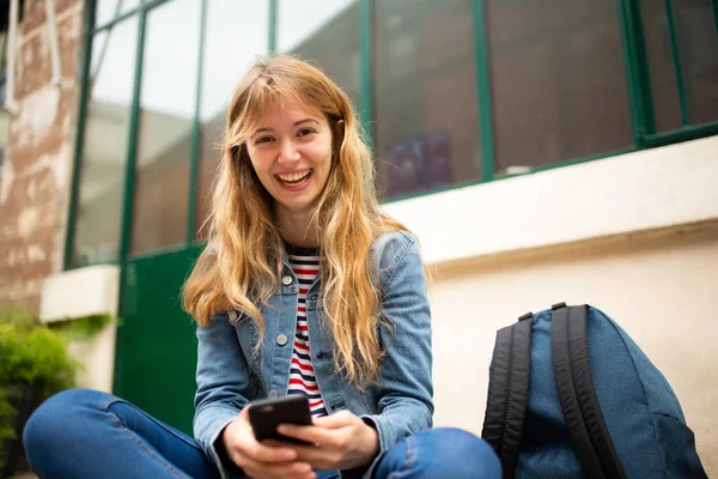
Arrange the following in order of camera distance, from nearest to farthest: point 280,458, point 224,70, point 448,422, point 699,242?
point 280,458, point 699,242, point 448,422, point 224,70

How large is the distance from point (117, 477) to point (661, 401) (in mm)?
1211

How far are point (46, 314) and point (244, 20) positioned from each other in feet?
7.39

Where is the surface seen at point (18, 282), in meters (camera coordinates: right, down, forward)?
(-2.38, 0.30, 4.02)

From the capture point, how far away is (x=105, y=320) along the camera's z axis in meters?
3.53

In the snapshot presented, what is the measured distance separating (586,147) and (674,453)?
52.2 inches

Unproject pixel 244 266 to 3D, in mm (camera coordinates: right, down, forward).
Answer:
(-284, 67, 1431)

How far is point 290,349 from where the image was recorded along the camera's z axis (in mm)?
1369

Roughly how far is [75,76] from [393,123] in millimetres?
2598

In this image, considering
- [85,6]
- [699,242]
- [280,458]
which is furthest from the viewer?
[85,6]

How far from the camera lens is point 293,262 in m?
1.49

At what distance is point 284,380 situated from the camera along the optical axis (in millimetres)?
1342

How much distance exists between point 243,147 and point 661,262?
4.76 feet

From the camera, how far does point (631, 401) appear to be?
138cm

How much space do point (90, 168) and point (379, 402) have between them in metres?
3.46

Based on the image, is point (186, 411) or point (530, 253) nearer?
point (530, 253)

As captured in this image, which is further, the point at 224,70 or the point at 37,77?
the point at 37,77

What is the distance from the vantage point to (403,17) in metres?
2.89

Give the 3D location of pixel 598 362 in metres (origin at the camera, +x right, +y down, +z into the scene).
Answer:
(0.60, 0.31, 1.45)

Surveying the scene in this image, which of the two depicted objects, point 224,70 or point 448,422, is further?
point 224,70

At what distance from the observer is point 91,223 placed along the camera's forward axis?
3938 mm

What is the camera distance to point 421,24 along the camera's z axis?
284 cm

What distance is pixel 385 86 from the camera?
2893 mm
